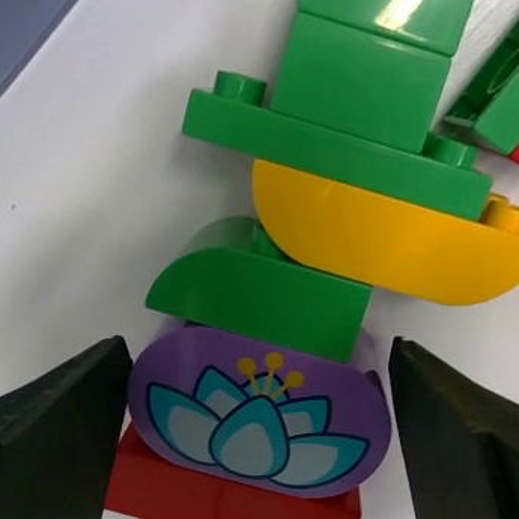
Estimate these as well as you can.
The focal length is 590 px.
Q: Please report the distance between the lens and the green brick at (357, 83). In meters, please.
A: about 0.112 m
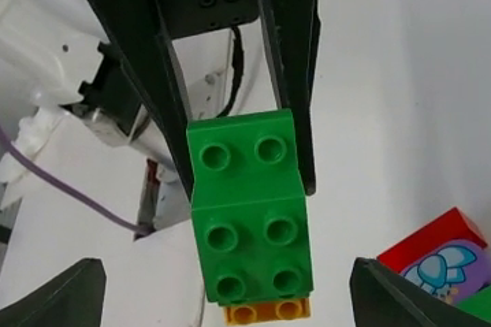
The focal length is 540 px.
Q: Please report the distance between the lens and the green lego at (249, 199). In meters, please.
A: about 0.146 m
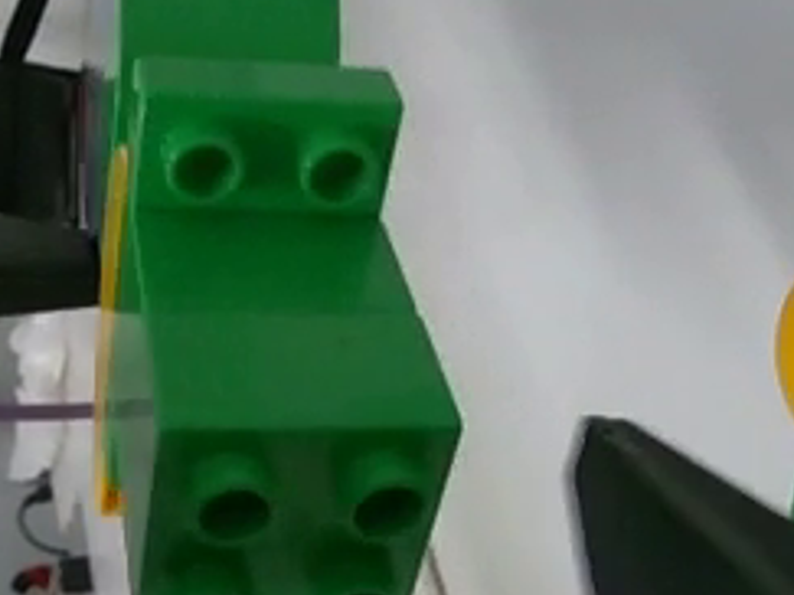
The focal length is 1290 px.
Q: Please report the distance between the lens and the green lego at (233, 135). In meters, please.
A: about 0.145 m
